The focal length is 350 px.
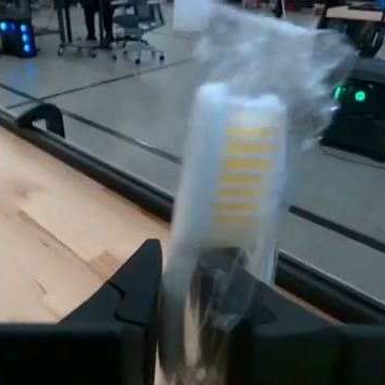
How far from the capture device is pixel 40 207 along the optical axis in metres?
0.36

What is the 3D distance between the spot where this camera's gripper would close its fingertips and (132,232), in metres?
0.24

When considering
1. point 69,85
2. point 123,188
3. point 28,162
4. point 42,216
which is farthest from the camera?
point 69,85

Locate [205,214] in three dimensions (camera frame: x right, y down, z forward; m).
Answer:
(0.002, 0.005, 0.073)

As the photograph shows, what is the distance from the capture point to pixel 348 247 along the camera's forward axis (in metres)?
1.75

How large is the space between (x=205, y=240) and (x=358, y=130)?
2.80 metres

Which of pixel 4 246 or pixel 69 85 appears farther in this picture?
pixel 69 85

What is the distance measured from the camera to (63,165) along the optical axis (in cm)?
44.4

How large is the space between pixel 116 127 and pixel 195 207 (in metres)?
2.74

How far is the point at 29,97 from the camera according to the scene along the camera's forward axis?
310.7 cm

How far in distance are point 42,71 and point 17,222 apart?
4.14 m

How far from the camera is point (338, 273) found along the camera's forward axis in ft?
5.23

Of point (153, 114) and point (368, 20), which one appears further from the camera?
point (153, 114)

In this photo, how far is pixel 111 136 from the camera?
256.2 cm

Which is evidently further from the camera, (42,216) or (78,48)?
(78,48)

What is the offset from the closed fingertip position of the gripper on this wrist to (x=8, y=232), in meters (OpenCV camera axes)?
(-0.176, 0.021, 0.214)

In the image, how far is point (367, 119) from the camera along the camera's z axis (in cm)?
254.1

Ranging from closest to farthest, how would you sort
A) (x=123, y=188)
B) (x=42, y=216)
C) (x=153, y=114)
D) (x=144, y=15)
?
(x=42, y=216), (x=123, y=188), (x=153, y=114), (x=144, y=15)

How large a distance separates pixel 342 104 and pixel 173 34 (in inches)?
160.44

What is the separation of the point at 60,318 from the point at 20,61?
4.80 metres

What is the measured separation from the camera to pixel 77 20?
500.3cm

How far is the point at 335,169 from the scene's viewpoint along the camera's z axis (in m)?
2.40

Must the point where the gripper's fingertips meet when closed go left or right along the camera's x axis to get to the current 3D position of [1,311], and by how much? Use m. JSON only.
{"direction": "left", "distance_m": 0.141}

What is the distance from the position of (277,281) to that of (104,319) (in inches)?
10.57

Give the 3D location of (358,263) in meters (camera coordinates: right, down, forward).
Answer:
(0.725, 0.317, 1.662)

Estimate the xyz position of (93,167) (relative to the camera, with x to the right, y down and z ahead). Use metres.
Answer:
(-0.123, -0.031, 0.417)

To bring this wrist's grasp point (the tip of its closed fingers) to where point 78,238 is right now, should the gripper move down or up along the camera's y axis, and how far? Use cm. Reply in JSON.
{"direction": "down", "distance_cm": 2.6}
